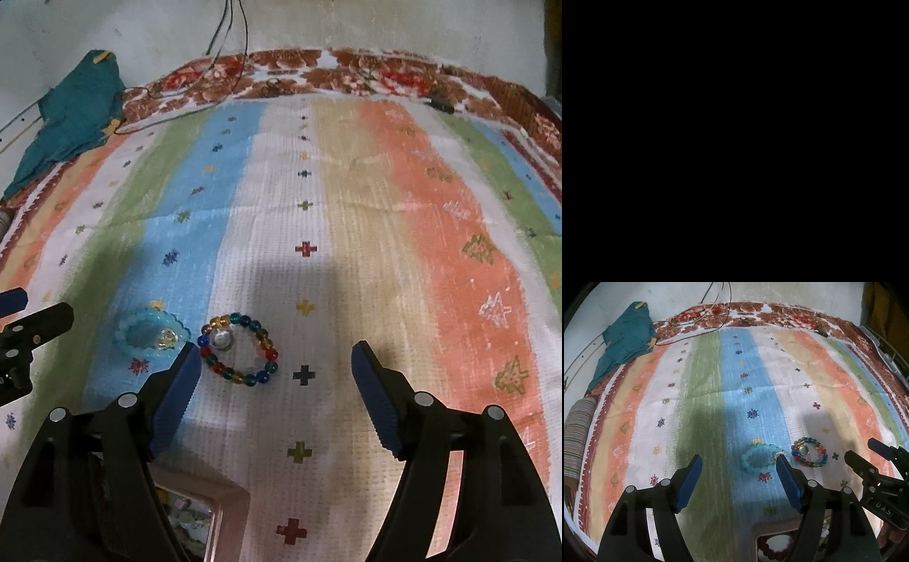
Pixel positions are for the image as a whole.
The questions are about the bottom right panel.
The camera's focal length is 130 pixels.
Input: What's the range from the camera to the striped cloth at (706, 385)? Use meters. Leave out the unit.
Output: 0.294
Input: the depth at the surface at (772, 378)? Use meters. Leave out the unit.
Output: 0.299
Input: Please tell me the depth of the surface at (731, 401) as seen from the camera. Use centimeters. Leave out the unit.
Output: 26.9
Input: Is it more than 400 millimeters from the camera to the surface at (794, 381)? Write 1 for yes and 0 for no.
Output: 0
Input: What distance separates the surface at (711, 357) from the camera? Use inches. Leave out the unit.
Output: 14.0
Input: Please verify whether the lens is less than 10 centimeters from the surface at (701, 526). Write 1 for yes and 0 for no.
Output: 0
